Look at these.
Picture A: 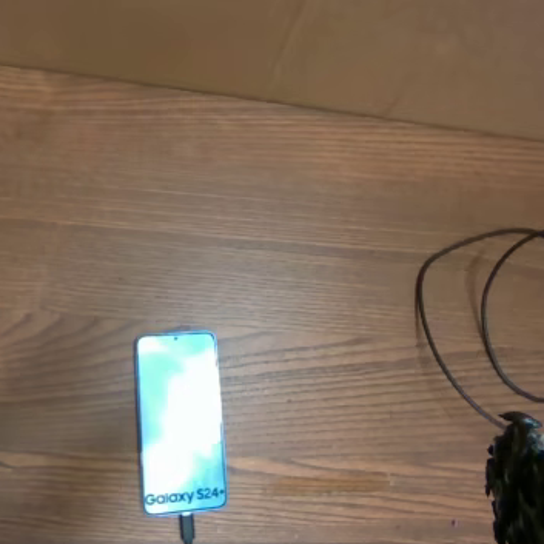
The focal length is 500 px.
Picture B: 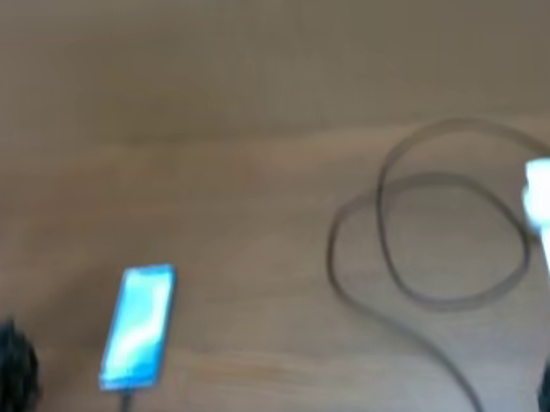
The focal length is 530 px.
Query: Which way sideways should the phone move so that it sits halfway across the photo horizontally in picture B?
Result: right
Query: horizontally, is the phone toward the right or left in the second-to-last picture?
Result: left
